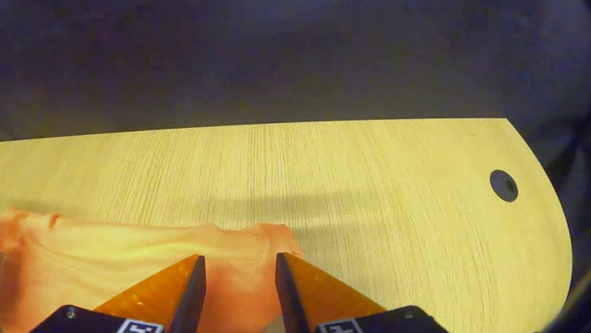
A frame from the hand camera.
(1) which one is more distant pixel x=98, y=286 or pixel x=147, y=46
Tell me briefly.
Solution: Pixel x=147, y=46 is more distant.
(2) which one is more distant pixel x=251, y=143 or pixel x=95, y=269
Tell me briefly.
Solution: Pixel x=251, y=143 is more distant.
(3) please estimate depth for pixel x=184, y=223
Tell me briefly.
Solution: Around 23.2 cm.
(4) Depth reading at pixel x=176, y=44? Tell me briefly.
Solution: About 23.2 cm.
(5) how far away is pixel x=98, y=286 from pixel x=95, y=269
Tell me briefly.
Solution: Best guess: 2.1 cm.
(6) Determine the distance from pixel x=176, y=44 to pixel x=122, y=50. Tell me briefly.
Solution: Estimated: 6.8 cm.
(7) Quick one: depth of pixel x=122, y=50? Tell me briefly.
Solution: Roughly 22.0 cm.
